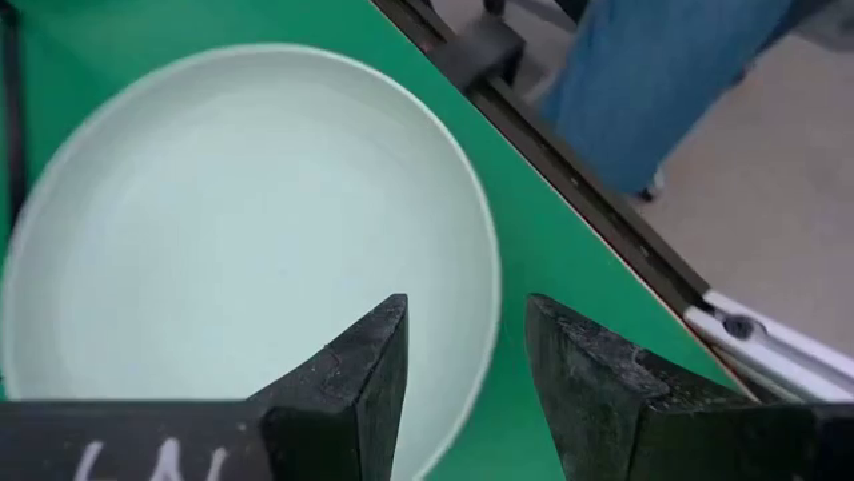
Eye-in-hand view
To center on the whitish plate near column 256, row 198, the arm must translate left.
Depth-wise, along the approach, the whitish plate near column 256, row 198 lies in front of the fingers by 10.4 cm.
